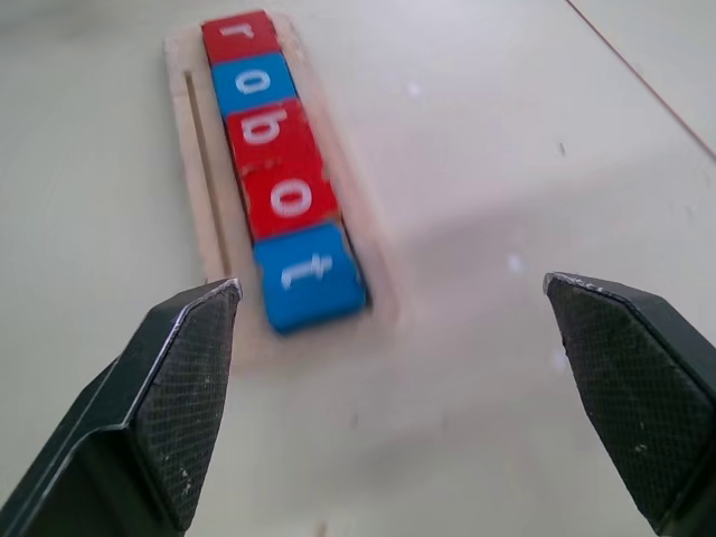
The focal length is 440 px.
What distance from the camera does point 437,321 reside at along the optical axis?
0.14 metres

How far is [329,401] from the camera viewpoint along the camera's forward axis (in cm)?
12.7

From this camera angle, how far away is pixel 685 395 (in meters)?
0.06

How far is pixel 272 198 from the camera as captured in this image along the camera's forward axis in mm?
157

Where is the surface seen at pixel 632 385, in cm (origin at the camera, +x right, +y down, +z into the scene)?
(4.6, 1.9, 7.2)

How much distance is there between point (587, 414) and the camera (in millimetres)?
87

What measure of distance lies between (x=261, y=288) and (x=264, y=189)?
1.48 inches

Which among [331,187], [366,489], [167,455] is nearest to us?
[167,455]

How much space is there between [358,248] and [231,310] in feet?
0.22

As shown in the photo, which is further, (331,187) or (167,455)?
(331,187)

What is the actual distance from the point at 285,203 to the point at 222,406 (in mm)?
85

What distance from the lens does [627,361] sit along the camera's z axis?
0.238 feet

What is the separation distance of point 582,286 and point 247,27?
190mm

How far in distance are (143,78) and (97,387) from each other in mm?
186

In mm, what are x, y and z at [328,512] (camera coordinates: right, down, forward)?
(-6, 63, 113)

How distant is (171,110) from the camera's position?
7.63 inches

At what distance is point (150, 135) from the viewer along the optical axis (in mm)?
186

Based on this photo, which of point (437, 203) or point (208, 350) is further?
point (437, 203)

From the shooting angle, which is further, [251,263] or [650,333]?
[251,263]

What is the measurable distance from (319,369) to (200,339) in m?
0.06

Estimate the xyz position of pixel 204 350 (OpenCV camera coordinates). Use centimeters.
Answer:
(-2.6, 1.5, 7.8)

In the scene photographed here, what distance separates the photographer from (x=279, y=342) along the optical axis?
0.14m

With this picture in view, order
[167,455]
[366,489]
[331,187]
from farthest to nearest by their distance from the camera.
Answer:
[331,187] > [366,489] > [167,455]
